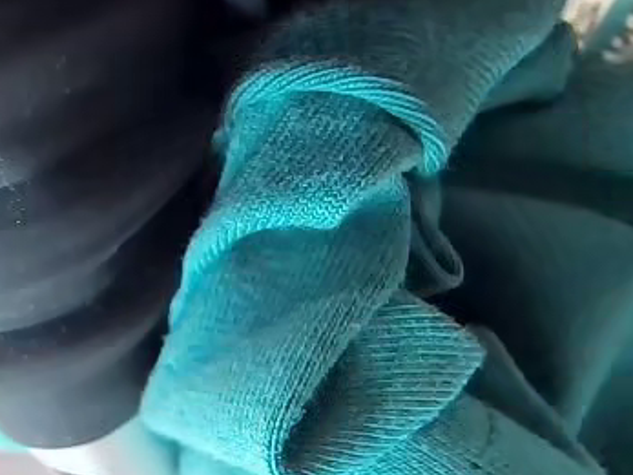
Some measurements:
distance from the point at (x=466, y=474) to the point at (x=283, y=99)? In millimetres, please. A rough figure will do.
43 millimeters
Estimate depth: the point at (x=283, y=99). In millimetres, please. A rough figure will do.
62 millimeters
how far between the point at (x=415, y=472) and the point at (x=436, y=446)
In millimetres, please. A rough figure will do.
3 millimeters
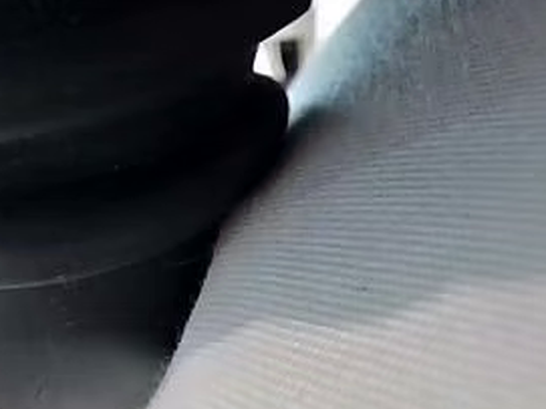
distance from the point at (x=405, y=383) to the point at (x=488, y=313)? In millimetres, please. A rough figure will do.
13 millimeters
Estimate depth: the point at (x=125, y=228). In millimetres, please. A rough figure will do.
68 millimeters
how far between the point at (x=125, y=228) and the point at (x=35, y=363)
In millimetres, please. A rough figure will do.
27 millimeters
